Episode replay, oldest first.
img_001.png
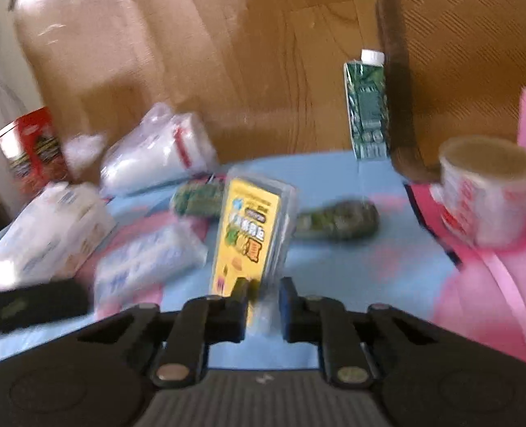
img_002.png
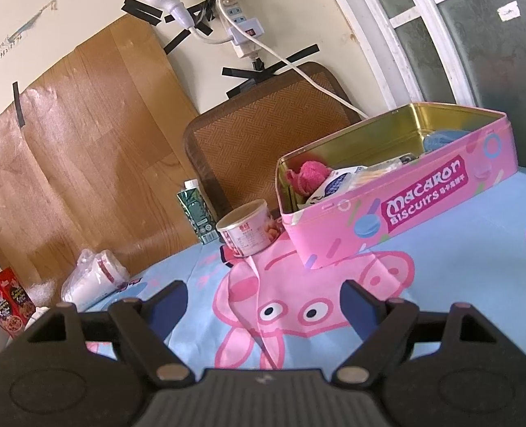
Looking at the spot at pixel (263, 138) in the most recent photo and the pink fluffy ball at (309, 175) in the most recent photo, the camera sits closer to the pink fluffy ball at (309, 175) in the most recent photo.
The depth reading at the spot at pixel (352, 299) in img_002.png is 0.11 metres.
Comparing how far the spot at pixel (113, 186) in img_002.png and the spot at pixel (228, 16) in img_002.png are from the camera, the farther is the spot at pixel (113, 186) in img_002.png.
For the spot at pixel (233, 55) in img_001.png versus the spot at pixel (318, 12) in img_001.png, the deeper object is the spot at pixel (233, 55) in img_001.png.
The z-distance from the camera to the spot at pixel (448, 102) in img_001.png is 0.32 metres.
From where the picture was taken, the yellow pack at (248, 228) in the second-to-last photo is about 0.15 metres away.
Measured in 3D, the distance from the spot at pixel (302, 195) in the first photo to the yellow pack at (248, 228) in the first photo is 0.16 metres.
